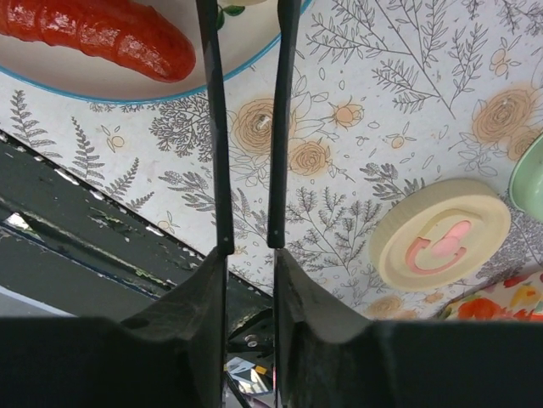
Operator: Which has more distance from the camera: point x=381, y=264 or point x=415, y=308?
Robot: point x=415, y=308
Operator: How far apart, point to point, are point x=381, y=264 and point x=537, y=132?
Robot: around 15.3 cm
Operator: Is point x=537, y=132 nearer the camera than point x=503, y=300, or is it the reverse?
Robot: point x=537, y=132
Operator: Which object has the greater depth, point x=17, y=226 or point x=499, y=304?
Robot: point x=499, y=304
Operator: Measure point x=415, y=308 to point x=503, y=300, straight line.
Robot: around 8.6 cm
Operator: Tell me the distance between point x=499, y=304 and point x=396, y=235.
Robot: around 18.4 cm
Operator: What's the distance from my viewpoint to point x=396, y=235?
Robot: around 29.6 cm
